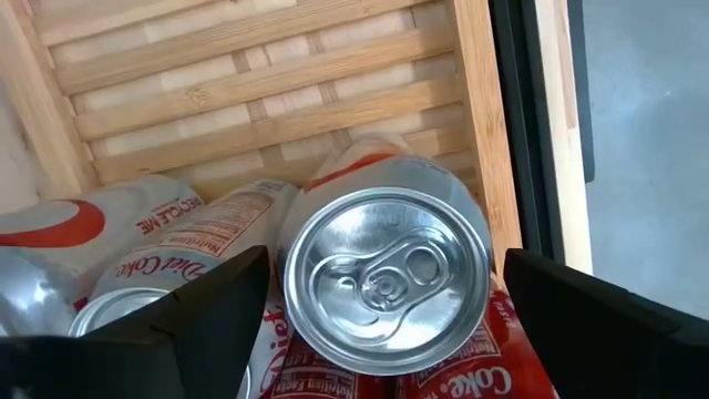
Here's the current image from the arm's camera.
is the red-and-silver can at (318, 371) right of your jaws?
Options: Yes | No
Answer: No
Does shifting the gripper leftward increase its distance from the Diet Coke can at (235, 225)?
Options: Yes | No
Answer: No
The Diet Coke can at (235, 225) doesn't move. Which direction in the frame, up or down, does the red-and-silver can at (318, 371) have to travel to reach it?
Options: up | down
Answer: up
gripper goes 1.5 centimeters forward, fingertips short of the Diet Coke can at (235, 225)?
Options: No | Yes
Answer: Yes
